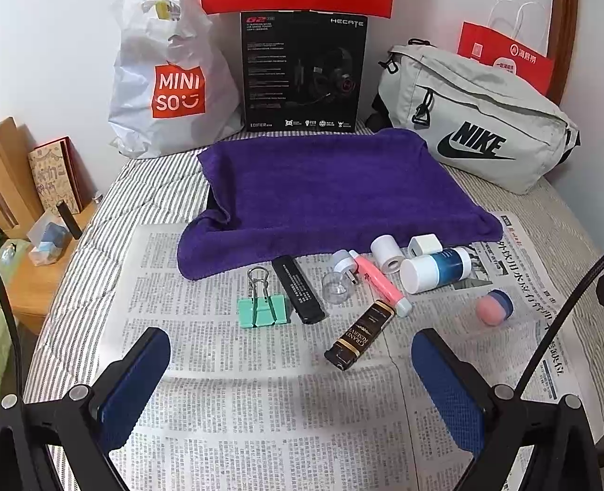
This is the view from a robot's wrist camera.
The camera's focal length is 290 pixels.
From this vantage point, how far off is the surface at (199, 60)? Tell me briefly.
=> It's about 32.8 cm away.
Depth-wise, which is further back, the surface at (289, 346) or the surface at (177, 117)? Tell me briefly.
=> Probably the surface at (177, 117).
Estimate the depth separation of the surface at (232, 222) relative to the surface at (460, 428). Tell me briefly.
=> Estimated 26.9 cm.
Camera-to-surface at (527, 200) range? Tell me briefly.
=> 42.2 cm, roughly.
depth of the surface at (293, 116)
Tell me briefly.
=> 50.0 cm, roughly.
